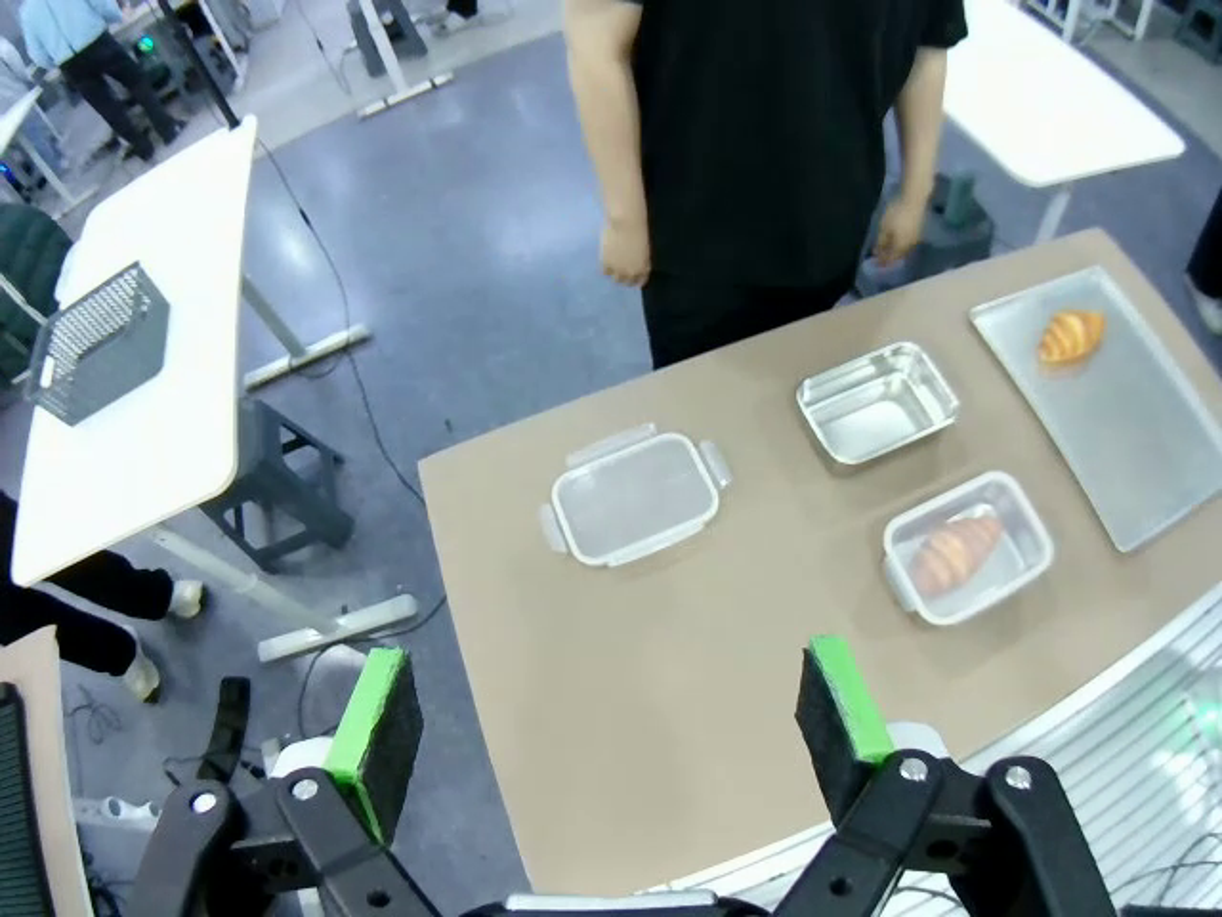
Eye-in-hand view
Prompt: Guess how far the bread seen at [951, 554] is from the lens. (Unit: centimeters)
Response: 71.2

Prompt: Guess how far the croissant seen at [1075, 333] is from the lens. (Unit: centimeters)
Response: 80.7

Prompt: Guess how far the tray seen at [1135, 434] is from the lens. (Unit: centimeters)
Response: 77.2

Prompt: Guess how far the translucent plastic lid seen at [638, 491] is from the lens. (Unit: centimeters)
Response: 83.7

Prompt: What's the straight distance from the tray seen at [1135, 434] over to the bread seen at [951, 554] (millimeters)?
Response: 383

